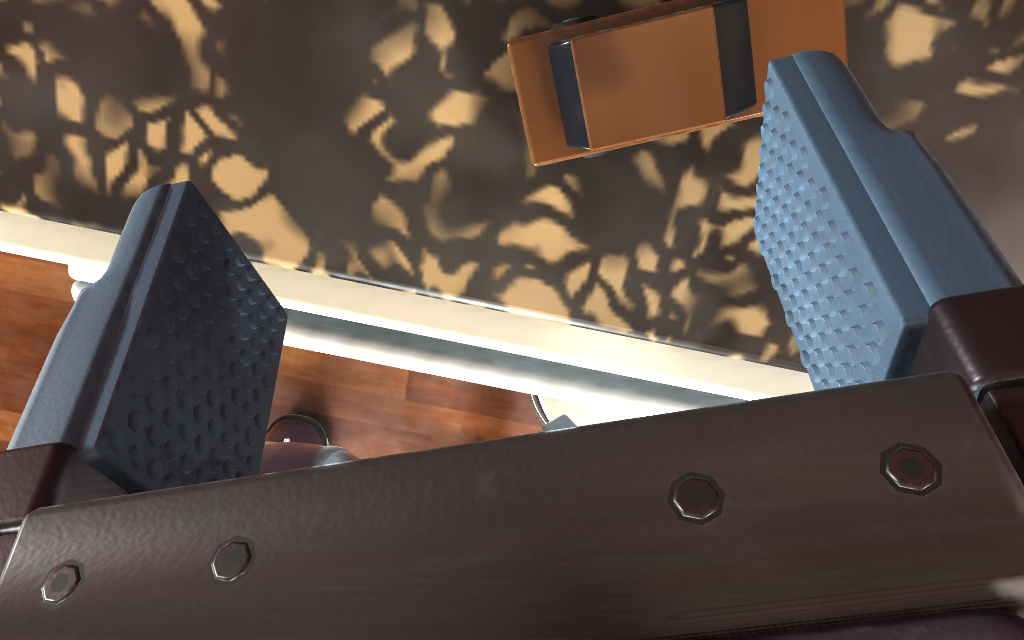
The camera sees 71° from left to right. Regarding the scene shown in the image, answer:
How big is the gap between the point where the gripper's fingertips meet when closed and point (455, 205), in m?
0.062

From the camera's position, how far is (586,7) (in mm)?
170

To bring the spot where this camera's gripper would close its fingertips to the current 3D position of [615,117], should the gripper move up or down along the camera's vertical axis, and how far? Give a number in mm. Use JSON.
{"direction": "up", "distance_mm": 24}

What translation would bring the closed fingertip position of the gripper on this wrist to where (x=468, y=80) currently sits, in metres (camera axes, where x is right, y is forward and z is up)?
(-0.007, 0.048, 0.039)

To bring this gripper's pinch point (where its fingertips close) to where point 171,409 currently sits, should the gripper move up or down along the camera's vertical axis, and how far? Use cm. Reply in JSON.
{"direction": "down", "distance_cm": 3.4}

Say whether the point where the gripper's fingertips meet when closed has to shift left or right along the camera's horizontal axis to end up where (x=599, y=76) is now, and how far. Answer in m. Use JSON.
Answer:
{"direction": "right", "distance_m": 0.023}

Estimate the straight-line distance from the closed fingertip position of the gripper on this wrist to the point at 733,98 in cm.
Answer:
6.6

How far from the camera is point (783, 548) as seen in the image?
0.190 ft

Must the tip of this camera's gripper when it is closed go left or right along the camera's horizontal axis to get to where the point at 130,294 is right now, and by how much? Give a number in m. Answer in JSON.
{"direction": "left", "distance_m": 0.052}

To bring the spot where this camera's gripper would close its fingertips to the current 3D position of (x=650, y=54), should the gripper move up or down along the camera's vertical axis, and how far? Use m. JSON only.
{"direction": "up", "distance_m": 0.036}

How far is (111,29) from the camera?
17.7 centimetres

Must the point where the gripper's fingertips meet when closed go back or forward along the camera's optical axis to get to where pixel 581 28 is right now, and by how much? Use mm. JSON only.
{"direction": "forward", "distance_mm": 30}

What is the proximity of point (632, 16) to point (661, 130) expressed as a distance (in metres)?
0.026

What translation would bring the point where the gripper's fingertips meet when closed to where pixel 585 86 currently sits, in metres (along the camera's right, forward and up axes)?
(0.020, 0.025, 0.030)

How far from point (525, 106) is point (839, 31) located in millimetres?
73

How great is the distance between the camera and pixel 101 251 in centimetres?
23.2

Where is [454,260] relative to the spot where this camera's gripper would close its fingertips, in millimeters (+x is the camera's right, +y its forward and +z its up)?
(-12, 66, -4)

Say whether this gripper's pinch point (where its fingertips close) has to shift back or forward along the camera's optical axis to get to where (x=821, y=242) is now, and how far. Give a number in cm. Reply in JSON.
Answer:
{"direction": "back", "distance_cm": 3.1}

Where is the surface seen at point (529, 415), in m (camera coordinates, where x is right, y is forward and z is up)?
(0.031, 1.279, -0.171)
